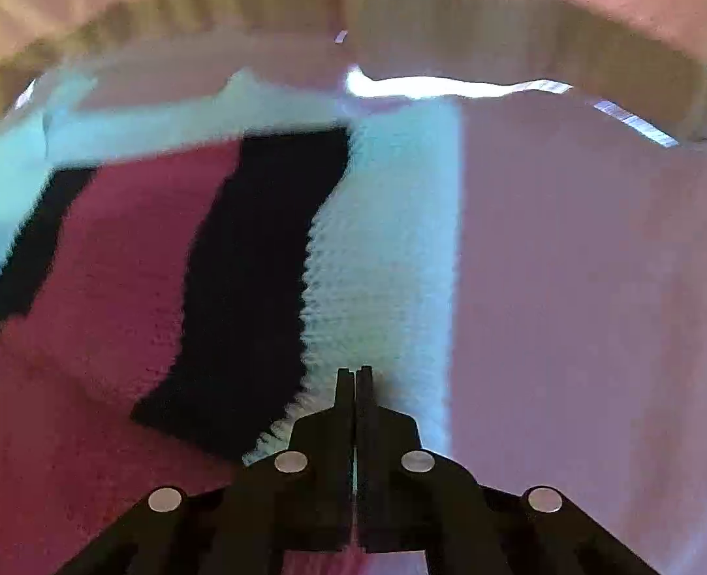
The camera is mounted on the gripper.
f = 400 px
Estimate how far from the lens the point at (x=361, y=206) is. Give it in cm. Number only.
=> 15.4
whats closer to the camera the point at (x=519, y=523) or the point at (x=552, y=401)
=> point at (x=519, y=523)
Tell me whether the point at (x=547, y=23) is closer to the camera than the point at (x=292, y=376). Write 1 for yes and 0 for no.
=> 0
Report the point-to-point distance between the point at (x=682, y=306) and the point at (x=361, y=206). Give it in cm. Number only.
=> 16.4
I'm wondering how far the point at (x=519, y=523) is from the point at (x=552, y=401). Give it in cm. Number only.
=> 8.6
What's the z-distance of the point at (x=155, y=240) from the camera? Give it in cm. Number only.
=> 16.5
